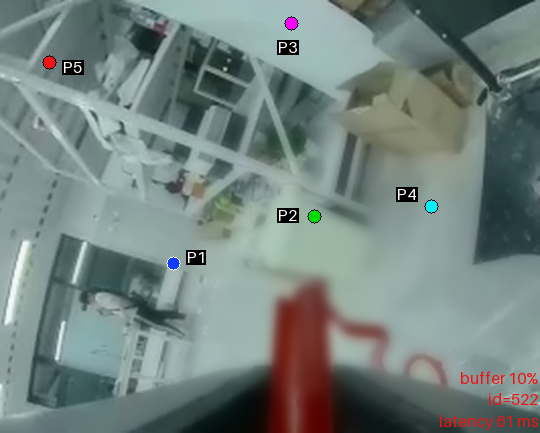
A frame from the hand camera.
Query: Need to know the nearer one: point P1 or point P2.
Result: point P2
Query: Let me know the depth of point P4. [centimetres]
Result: roughly 97.5 cm
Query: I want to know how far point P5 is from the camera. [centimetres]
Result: roughly 99.1 cm
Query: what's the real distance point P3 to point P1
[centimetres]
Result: roughly 522.3 cm
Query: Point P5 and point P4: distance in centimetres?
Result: roughly 151.9 cm
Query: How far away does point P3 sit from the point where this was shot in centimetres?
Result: roughly 101.5 cm
